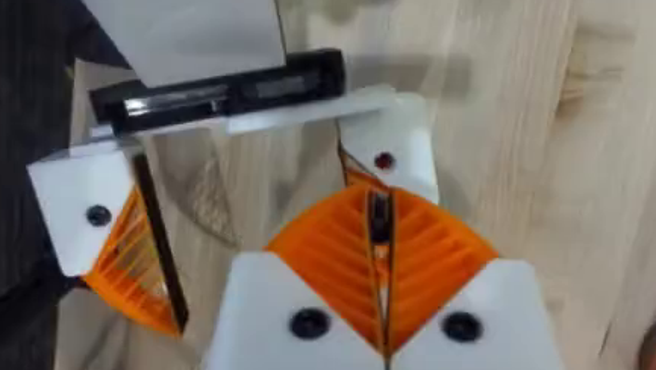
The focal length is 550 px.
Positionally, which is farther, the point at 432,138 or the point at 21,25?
the point at 21,25

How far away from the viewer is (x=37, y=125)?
1.36 meters

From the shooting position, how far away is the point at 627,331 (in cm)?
45.4

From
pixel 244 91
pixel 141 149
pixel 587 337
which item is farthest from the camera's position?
pixel 587 337

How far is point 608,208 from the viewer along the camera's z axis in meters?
0.43

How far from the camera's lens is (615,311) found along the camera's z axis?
1.476 ft

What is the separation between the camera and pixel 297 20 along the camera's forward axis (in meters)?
0.41

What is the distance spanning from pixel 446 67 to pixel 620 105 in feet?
0.46

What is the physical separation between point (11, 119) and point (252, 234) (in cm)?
116.1

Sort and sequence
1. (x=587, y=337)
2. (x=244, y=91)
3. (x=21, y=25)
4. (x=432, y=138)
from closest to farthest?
1. (x=244, y=91)
2. (x=432, y=138)
3. (x=587, y=337)
4. (x=21, y=25)

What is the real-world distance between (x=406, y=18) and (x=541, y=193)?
17.3 centimetres

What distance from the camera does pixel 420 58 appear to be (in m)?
0.41

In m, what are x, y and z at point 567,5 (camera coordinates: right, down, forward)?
(0.178, -0.134, 0.399)

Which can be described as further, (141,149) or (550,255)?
(550,255)

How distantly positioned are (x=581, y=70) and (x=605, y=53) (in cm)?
2.2

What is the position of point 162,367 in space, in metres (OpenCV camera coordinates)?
(-0.135, 0.150, 0.467)

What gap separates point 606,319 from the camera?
452 millimetres

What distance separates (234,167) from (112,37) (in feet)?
0.82

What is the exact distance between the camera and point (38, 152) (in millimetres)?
1373

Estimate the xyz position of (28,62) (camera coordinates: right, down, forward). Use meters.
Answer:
(-0.689, -0.282, 1.337)

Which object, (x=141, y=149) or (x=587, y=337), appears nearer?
(x=141, y=149)

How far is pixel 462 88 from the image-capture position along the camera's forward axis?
41.4 cm

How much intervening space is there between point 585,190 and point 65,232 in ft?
1.20
